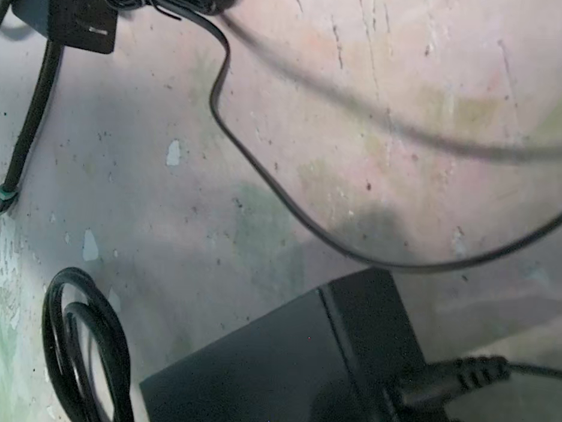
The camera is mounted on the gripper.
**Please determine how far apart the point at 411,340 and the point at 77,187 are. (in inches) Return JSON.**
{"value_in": 8.6}

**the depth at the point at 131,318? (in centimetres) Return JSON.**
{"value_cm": 22.4}

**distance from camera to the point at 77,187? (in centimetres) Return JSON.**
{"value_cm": 25.9}

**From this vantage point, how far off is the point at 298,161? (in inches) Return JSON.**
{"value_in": 5.1}

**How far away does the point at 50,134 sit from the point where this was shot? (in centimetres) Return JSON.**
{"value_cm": 28.3}

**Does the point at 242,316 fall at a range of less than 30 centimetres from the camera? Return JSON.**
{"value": true}

